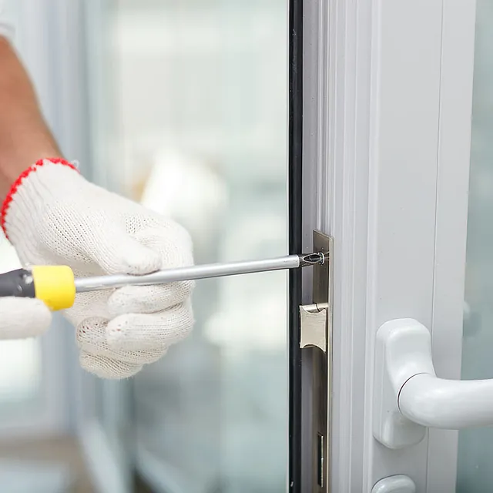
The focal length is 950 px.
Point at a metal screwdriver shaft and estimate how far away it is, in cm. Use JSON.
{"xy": [198, 271], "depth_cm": 59.3}
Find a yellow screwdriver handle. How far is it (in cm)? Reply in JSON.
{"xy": [54, 286], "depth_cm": 55.8}
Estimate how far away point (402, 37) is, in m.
0.59
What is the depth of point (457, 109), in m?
0.61
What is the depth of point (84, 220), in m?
0.65
